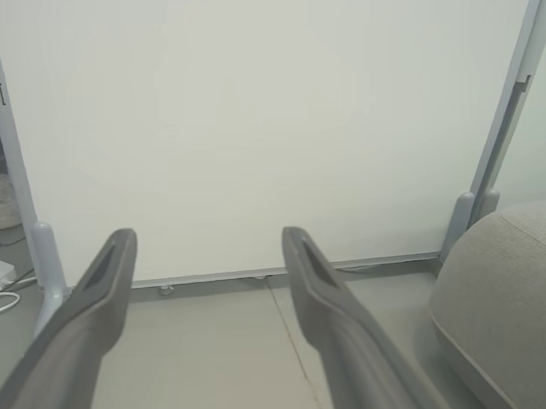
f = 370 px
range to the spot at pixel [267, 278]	38 inches
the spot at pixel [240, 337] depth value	30 inches
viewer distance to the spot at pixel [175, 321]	31 inches
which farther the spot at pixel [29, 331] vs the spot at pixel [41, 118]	the spot at pixel [29, 331]
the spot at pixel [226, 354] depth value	29 inches
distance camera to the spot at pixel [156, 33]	23 inches
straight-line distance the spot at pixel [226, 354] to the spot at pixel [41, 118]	22 inches
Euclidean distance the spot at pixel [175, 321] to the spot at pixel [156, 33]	23 inches
